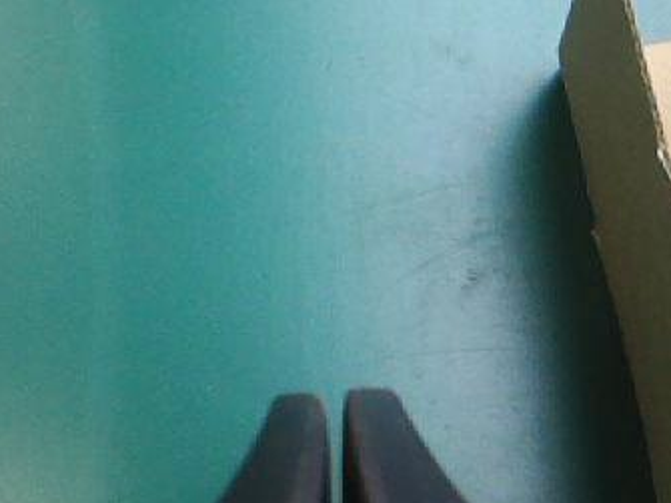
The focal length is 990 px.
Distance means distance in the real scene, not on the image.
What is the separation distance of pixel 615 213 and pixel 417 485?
220mm

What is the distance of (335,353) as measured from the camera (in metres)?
0.321

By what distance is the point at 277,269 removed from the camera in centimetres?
32.7

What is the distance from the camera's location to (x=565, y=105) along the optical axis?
336 millimetres

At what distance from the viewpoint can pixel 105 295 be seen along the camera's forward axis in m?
0.326

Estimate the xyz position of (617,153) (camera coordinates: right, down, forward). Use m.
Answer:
(0.080, -0.028, 0.282)

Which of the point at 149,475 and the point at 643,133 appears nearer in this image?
the point at 643,133

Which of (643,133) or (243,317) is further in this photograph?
(243,317)

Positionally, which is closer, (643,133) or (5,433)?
(643,133)

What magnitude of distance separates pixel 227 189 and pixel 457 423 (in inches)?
4.24

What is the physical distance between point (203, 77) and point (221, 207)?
0.156 feet

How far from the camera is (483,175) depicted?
0.332 m

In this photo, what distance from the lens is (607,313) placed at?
0.321 m

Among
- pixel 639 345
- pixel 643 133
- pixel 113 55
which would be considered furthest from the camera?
pixel 113 55

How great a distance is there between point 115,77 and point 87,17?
0.025m

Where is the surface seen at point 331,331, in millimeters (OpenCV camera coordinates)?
(-1, 26, 322)

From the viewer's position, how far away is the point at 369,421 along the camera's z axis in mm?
107

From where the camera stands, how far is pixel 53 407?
0.319 meters

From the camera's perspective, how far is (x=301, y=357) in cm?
32.1

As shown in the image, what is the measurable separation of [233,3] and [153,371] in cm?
13.2

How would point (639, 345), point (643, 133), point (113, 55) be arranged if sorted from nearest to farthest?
point (643, 133) < point (639, 345) < point (113, 55)

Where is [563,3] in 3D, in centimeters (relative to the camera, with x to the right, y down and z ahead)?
(8.0, -8.7, 34.5)
